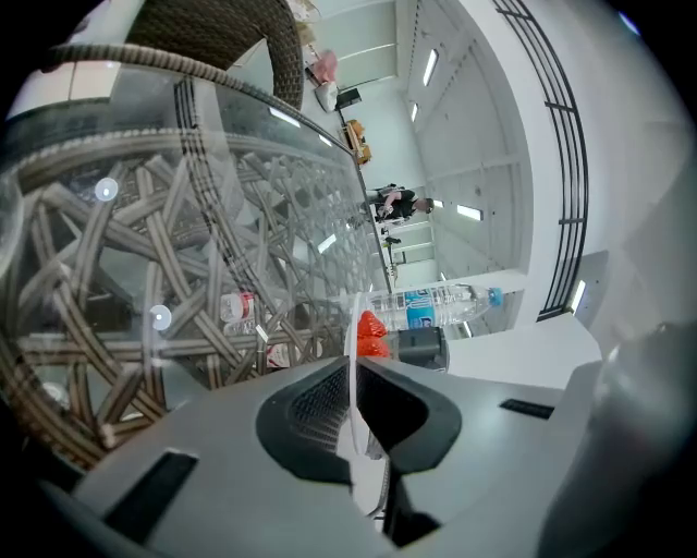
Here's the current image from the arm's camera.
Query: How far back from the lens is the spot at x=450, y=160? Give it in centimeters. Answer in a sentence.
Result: Relative to the camera, the spot at x=450, y=160 sits at a depth of 306.5 cm.
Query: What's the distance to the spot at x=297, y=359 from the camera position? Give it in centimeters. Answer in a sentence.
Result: Seen from the camera, the spot at x=297, y=359 lies at a depth of 11.6 cm.
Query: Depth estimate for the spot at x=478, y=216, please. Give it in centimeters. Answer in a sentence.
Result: The spot at x=478, y=216 lies at roughly 227.4 cm from the camera.
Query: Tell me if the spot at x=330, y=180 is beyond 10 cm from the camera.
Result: yes
